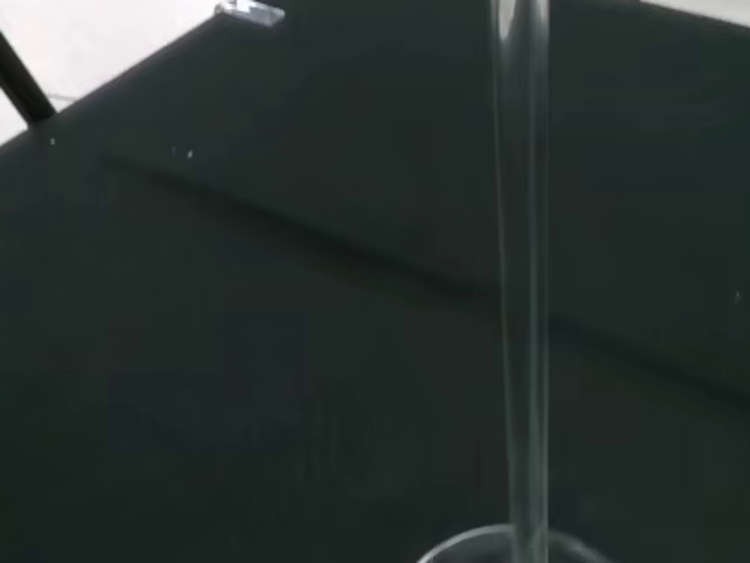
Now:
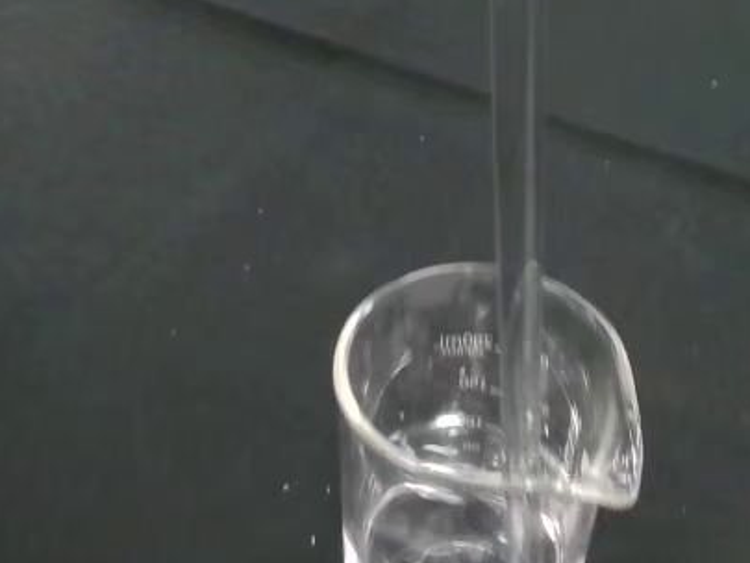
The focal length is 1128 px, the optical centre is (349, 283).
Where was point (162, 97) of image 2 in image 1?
[224, 300]
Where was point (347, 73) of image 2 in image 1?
[394, 279]
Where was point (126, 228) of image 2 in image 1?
[191, 434]
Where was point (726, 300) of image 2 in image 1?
out of view
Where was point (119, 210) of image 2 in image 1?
[185, 415]
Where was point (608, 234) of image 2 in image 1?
[638, 450]
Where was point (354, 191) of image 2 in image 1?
[401, 400]
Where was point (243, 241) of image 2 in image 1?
[298, 449]
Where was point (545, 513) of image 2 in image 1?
out of view
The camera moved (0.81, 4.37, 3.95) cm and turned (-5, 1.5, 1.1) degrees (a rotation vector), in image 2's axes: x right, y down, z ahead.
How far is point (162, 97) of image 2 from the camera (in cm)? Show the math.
Same point in image 1: (224, 300)
Lens distortion: small
Corrected for the turn = (224, 300) rotated by (5, -1.5, -1.1) degrees = (193, 204)
Disparity in y = 204 - 97 = 107 px
Pixels from centre = 204 - 283 = -79 px
Depth = (focal length * move down - pixels from centre * move ahead) / disparity = (1128 * 4.37 - (-79) * 3.95) / 107 = (4929.36 - (-312.05)) / 107 = 5241.41 / 107 = 49.0 cm
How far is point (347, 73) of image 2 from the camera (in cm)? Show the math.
Same point in image 1: (394, 279)
Lens distortion: small
Corrected for the turn = (394, 279) rotated by (5, -1.5, -1.1) degrees = (364, 180)
Disparity in y = 180 - 73 = 107 px
Pixels from centre = 180 - 283 = -103 px
Depth = (focal length * move down - pixels from centre * move ahead) / disparity = (1128 * 4.37 - (-103) * 3.95) / 107 = (4929.36 - (-406.85)) / 107 = 5336.21 / 107 = 49.9 cm
